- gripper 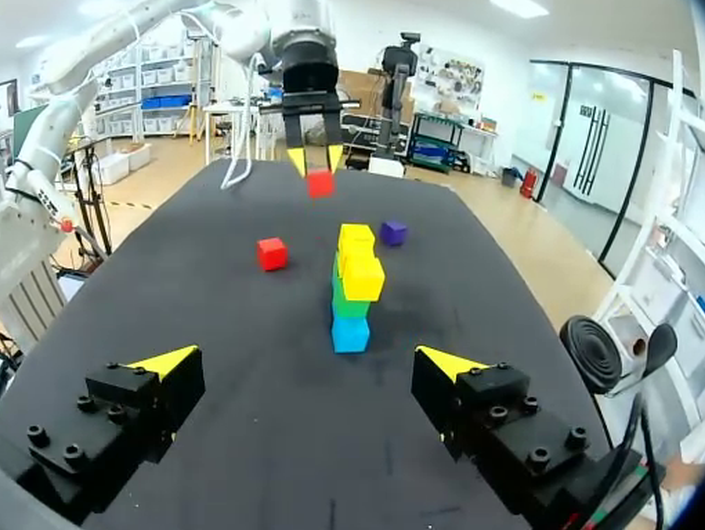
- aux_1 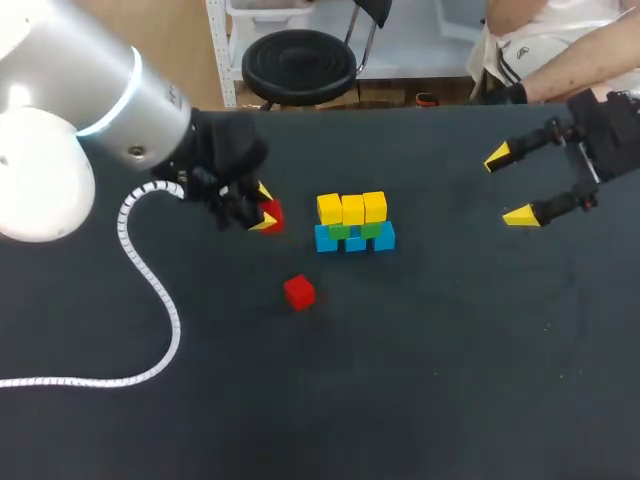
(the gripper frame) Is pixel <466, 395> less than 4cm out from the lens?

no

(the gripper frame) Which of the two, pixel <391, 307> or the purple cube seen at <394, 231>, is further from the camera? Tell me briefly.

The purple cube seen at <394, 231>, by depth.

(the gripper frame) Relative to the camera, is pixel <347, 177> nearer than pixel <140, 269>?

no

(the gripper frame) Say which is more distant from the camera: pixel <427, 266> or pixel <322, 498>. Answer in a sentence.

It's pixel <427, 266>.

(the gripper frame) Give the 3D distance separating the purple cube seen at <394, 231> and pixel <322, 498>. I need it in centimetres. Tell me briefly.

38.8cm or so.

